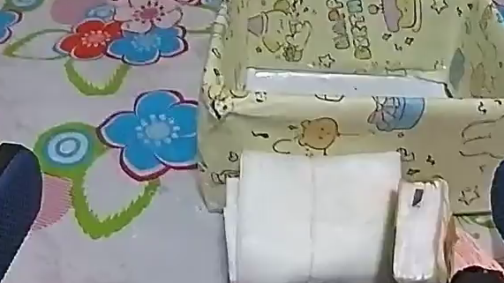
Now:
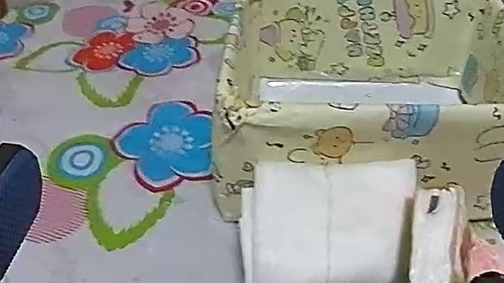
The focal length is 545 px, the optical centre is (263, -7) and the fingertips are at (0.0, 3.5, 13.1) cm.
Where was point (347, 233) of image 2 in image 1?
[331, 225]
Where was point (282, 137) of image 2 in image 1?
[267, 127]
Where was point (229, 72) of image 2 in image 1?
[215, 62]
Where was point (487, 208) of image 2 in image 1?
[476, 204]
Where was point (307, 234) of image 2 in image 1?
[292, 225]
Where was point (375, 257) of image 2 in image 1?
[359, 249]
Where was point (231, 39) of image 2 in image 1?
[218, 28]
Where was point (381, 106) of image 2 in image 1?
[367, 98]
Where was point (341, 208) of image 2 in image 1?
[325, 199]
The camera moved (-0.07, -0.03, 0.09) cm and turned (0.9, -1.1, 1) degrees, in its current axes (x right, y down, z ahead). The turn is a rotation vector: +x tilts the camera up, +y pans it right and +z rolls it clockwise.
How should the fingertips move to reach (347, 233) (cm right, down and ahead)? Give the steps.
Same point in image 1: (331, 225)
Lens distortion: too large to triangulate
Depth by eye: about 24.1 cm
Right of the camera: about 4.0 cm
Down from the camera: about 11.5 cm
From the fingertips = (right, down, depth) - fingertips = (4.0, 11.5, 24.1) - (0.0, 3.5, 13.1) = (4.0, 8.0, 11.0) cm
Between the fingers? no
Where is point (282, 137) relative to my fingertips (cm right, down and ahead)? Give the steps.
Same point in image 1: (267, 127)
Lens distortion: small
Corrected for the turn = (267, 127) rotated by (-0.9, 1.1, -1) degrees = (280, 136)
Parallax in x = 280 - 282 = -2 px, too small to triangulate
Depth by eye: about 27.0 cm
Right of the camera: about 0.9 cm
Down from the camera: about 7.3 cm
From the fingertips = (right, down, depth) - fingertips = (0.9, 7.3, 27.0) - (0.0, 3.5, 13.1) = (0.9, 3.8, 13.9) cm
Between the fingers? no
